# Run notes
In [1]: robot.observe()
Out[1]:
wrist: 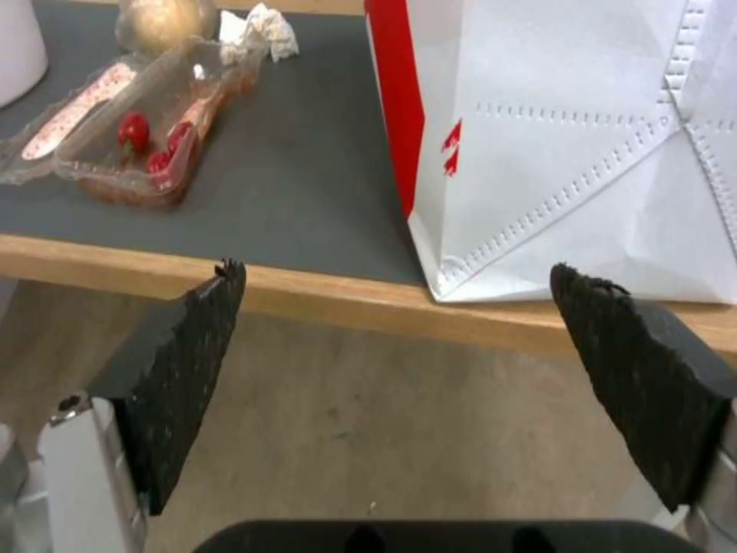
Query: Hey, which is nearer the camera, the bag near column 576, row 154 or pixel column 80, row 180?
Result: bag near column 576, row 154
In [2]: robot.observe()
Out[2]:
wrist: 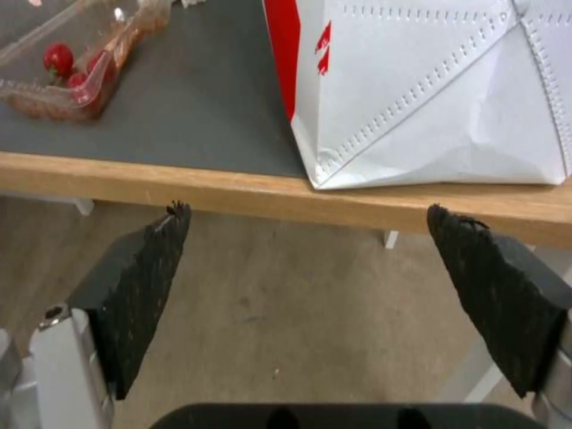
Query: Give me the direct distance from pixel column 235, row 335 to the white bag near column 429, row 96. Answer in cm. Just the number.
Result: 91.9
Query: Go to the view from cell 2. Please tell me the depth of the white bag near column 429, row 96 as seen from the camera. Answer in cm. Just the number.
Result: 18.7
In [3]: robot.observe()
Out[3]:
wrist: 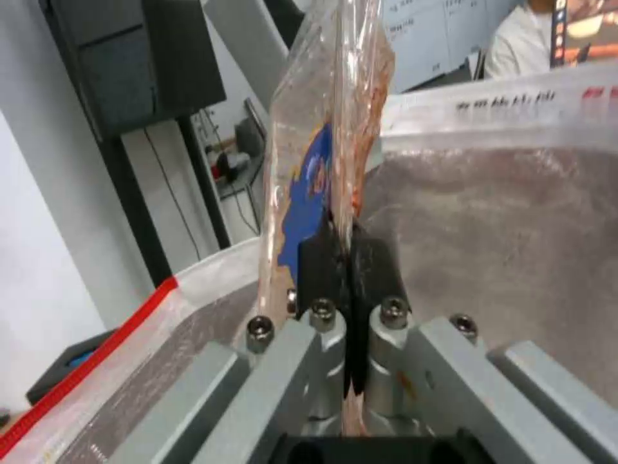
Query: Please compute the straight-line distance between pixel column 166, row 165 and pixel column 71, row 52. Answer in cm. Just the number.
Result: 47.3
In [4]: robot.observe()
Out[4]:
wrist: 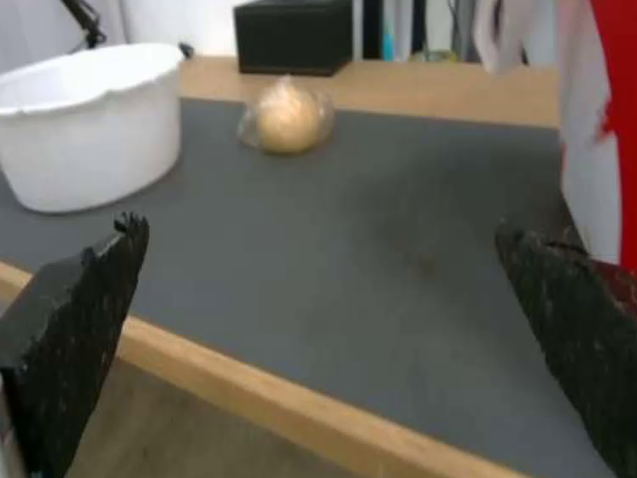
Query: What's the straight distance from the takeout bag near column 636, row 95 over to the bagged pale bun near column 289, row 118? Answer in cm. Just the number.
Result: 35.1
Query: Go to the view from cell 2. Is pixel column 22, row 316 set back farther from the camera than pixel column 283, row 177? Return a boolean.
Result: True
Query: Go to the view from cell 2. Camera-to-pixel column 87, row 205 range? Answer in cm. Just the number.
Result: 124.9
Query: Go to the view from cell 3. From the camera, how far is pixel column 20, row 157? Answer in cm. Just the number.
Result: 63.1
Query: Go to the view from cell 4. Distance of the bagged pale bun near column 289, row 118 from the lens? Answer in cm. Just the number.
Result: 48.4
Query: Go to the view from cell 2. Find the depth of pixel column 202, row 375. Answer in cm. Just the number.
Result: 92.8
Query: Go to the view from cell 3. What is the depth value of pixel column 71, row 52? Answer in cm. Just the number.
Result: 66.3
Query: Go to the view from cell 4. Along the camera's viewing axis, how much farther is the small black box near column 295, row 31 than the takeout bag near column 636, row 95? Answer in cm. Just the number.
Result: 55.8
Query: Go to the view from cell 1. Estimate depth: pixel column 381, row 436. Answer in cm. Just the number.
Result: 102.3
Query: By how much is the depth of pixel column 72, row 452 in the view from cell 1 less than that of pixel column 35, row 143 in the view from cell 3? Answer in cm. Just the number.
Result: 60.2
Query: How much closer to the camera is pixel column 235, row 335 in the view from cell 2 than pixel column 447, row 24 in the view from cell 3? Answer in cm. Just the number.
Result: 151.5
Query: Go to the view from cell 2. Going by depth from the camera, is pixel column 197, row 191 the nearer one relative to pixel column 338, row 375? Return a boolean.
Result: True
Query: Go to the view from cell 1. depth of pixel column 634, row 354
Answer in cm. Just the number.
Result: 9.0
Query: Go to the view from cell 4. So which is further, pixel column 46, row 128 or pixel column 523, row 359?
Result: pixel column 46, row 128
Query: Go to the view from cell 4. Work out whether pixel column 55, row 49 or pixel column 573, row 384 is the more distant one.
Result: pixel column 55, row 49
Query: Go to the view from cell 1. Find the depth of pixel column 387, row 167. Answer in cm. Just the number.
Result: 33.3
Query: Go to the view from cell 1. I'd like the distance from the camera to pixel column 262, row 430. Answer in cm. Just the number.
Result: 103.3
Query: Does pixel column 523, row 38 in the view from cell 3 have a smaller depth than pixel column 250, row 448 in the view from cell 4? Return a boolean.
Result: False
